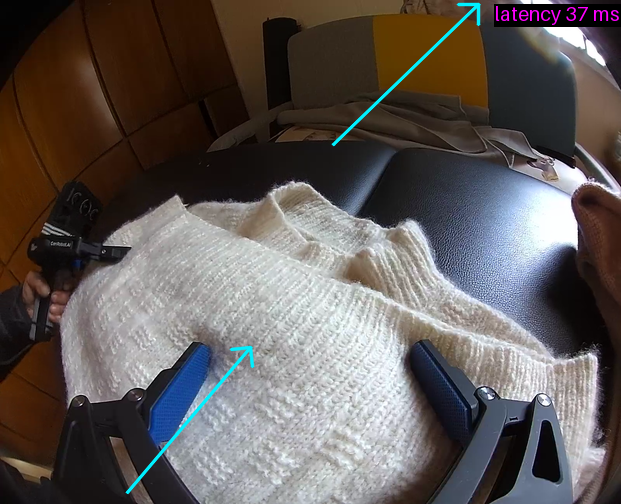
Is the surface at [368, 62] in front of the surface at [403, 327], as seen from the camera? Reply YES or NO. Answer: NO.
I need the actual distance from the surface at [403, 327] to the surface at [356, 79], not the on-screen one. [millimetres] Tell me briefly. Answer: Straight line: 949 mm.
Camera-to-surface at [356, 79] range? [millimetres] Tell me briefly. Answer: Depth: 703 mm.
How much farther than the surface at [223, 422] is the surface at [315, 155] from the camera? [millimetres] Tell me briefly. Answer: 272 mm behind.
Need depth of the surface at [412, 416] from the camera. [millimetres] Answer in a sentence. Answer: The camera is 87 mm from the surface at [412, 416].
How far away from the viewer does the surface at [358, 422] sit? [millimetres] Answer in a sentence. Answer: The depth is 88 mm.
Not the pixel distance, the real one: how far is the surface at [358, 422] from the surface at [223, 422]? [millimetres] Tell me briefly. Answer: Close to 64 mm.
